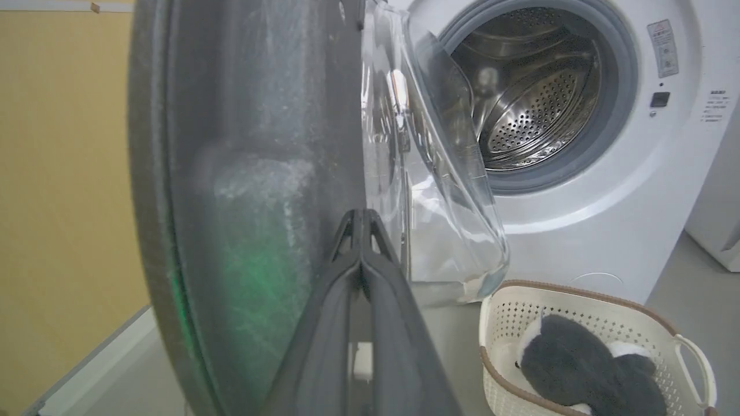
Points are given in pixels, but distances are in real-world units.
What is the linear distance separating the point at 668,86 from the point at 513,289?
41.6cm

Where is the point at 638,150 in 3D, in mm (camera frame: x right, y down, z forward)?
(453, -84, 447)

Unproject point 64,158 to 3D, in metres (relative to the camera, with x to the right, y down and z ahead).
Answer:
(-0.636, -0.089, 0.562)

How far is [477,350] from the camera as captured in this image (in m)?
0.588

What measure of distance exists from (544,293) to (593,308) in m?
0.084

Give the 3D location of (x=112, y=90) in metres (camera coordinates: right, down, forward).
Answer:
(-0.600, -0.261, 0.638)

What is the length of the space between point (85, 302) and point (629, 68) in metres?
1.141

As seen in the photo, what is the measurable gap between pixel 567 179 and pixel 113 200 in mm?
987

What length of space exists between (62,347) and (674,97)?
1.239m

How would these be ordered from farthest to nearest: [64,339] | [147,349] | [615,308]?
[147,349] > [64,339] > [615,308]

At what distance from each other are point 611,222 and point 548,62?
461mm

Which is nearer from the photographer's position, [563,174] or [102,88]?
[563,174]

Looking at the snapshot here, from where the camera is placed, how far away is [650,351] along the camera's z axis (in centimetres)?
44.3

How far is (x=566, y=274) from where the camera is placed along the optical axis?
0.572 metres

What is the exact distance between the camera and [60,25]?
0.531m

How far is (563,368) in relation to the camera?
1.427 feet

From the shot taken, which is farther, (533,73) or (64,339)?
(533,73)

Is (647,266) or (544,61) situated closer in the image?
(647,266)

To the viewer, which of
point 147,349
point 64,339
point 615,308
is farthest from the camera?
point 147,349

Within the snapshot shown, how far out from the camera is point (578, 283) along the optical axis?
1.887 feet

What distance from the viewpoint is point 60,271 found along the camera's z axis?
564 mm

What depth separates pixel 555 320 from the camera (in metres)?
0.498

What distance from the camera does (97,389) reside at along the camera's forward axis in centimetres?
61.8
